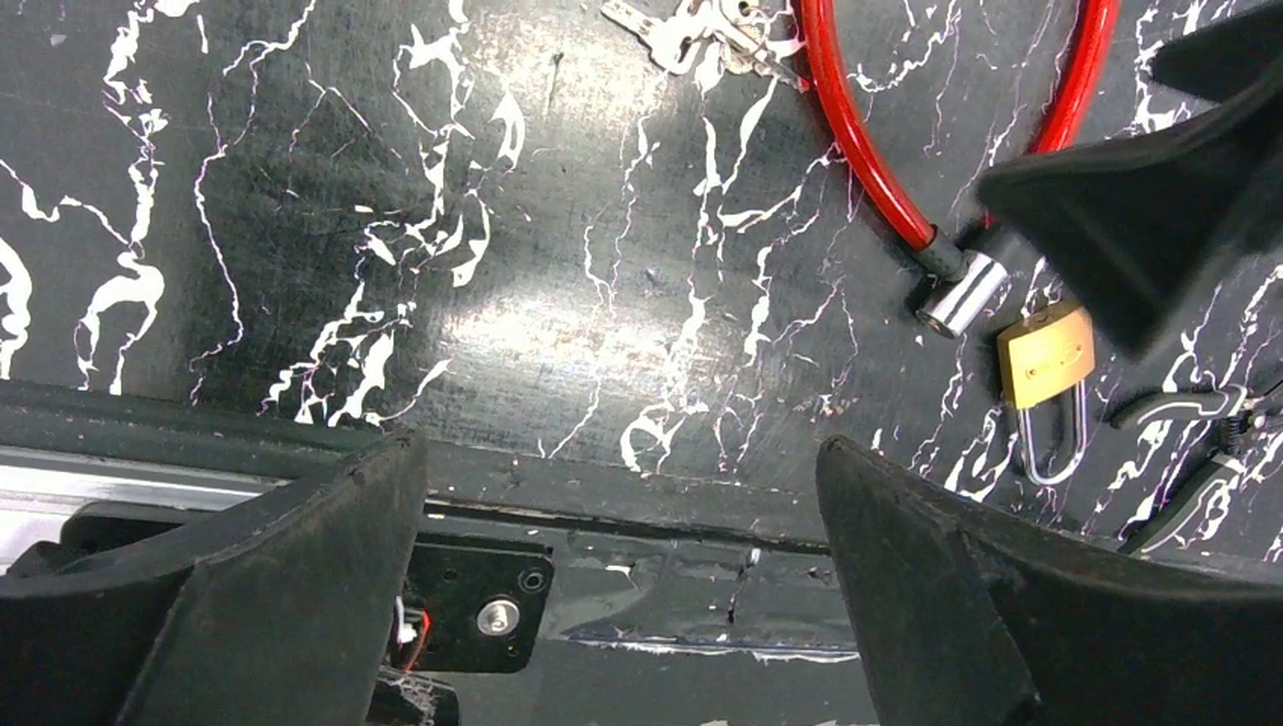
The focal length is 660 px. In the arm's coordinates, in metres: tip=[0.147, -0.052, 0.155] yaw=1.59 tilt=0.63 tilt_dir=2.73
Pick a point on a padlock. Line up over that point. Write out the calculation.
Padlock: at (1044, 344)
Where the gripper would land: (525, 312)
Gap right in the picture ~ 0.278 m
Gap up in the picture ~ -0.032 m
Picture right, in the arm's axes = (cos(yaw), sin(yaw)) = (cos(1.59), sin(1.59)) = (-0.019, 1.000)
Picture up, in the arm's axes = (-sin(yaw), cos(yaw)) = (-1.000, -0.019)
Move = gap right * picture right + gap up * picture up = 0.278 * (-0.019, 1.000) + (-0.032) * (-1.000, -0.019) = (0.027, 0.279) m
Goal = tip + move = (0.147, -0.052) + (0.027, 0.279) = (0.174, 0.227) m
Length of the move = sqrt(0.027**2 + 0.279**2) = 0.280 m
Lined up already (within 0.02 m)? 0.280 >= 0.02, so no
